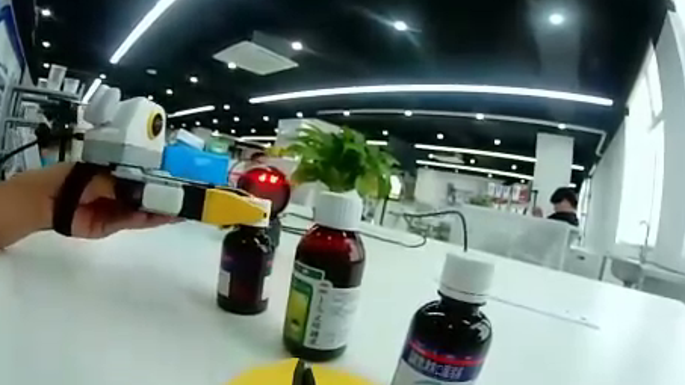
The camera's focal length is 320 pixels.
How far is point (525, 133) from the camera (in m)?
4.379
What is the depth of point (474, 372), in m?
0.134
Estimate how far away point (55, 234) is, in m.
0.336
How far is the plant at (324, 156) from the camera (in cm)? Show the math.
Actual span ≈ 32.1 cm
Edge pixels: (288, 150), (391, 168)
Span in pixels = sqrt((391 - 288)^2 + (168 - 150)^2) = 105 px
Distance from the camera = focal length * actual span / span in pixels = 320 * 32.1 / 105 = 97.8 cm
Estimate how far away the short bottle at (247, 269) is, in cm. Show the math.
Actual span ≈ 4.3 cm
Edge pixels: (221, 266), (270, 273)
Span in pixels = sqrt((270 - 221)^2 + (273 - 266)^2) = 49 px
Distance from the camera = focal length * actual span / span in pixels = 320 * 4.3 / 49 = 28.1 cm
